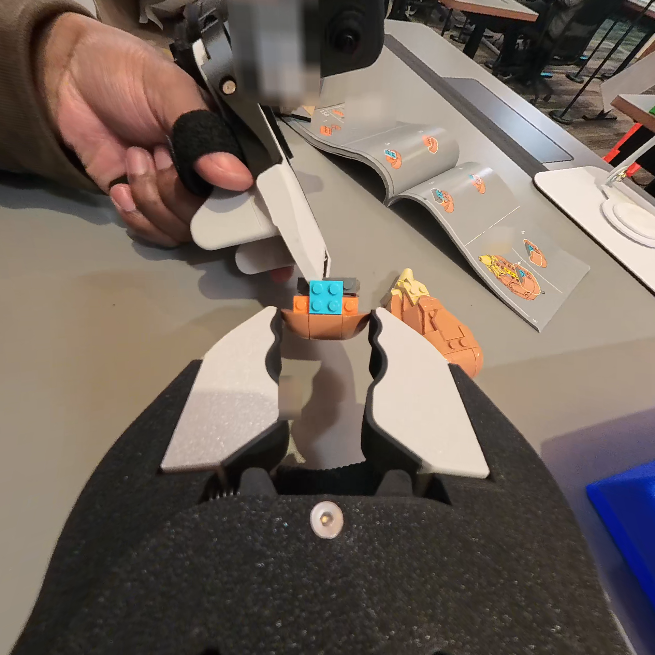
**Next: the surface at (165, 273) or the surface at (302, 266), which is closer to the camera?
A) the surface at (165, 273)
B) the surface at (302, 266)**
B

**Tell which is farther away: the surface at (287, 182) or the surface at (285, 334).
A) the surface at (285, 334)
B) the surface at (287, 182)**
A

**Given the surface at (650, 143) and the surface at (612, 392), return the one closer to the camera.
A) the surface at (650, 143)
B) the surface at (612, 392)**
B

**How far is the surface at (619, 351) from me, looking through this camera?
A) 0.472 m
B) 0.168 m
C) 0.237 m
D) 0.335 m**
C

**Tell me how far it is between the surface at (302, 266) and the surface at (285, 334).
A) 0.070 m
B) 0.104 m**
A

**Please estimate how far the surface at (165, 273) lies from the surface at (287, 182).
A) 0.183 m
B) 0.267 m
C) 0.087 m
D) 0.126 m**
D

